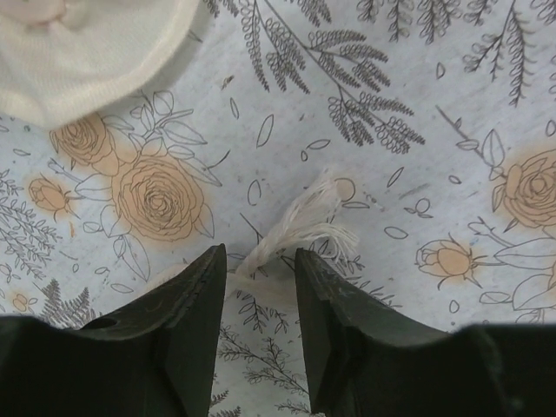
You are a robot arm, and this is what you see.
> From where this photo was taken, how far away is point 165,82? (in cm)
It's roughly 13.4 cm from the lens.
> I want to know how far point 8,122 is from the camera. (in cm)
I'd say 15.6 cm.
> Work out whether point 506,238 or point 188,371 is the more distant one.
Point 506,238 is deeper.
> If you measured from the camera, would point 325,148 or point 237,304 be closer?
Point 325,148, by the look of it.
> Work out how far point 295,87 is from the camera's viewpoint. (in cm)
Looks like 12.5 cm.
